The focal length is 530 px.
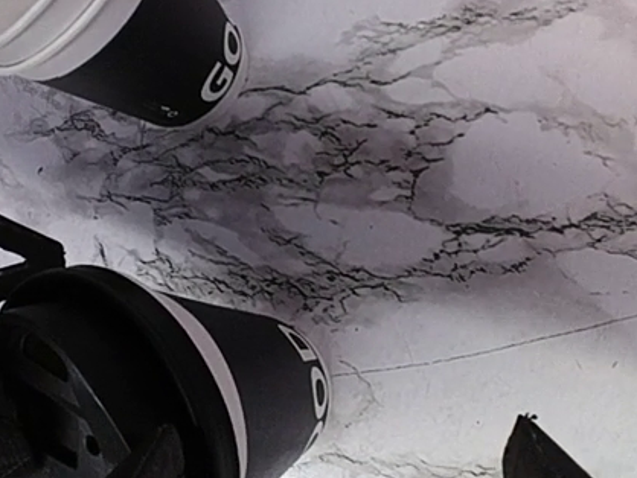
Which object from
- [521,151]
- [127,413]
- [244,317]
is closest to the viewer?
[127,413]

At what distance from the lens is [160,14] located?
0.169 meters

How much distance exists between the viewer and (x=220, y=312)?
0.510 ft

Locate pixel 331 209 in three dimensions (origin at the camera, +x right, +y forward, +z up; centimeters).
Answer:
(0.5, 22.3, 1.3)

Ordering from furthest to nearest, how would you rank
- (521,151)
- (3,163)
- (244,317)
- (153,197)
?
1. (3,163)
2. (153,197)
3. (521,151)
4. (244,317)

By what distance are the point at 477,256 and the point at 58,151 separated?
24.4 centimetres

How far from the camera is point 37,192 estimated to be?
29.1 centimetres

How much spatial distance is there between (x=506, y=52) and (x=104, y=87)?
0.165 metres

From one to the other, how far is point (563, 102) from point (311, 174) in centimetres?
11.2

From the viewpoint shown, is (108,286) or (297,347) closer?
(108,286)

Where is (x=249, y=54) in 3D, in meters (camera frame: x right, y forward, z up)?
(-0.035, 0.248, 0.091)

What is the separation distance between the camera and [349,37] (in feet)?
0.754

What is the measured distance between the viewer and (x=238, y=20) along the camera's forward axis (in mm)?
253

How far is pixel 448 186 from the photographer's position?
0.677 feet

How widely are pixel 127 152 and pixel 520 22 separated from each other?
207mm

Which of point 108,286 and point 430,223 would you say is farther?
point 430,223

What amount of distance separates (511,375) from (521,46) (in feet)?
0.445

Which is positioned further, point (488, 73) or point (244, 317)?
point (488, 73)

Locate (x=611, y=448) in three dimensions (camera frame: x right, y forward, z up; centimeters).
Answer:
(11.2, 17.1, -8.4)

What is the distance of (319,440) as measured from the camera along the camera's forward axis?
0.212 meters

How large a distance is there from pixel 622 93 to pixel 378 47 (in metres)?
0.109

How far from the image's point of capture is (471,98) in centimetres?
20.7

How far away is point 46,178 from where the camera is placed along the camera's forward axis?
289mm
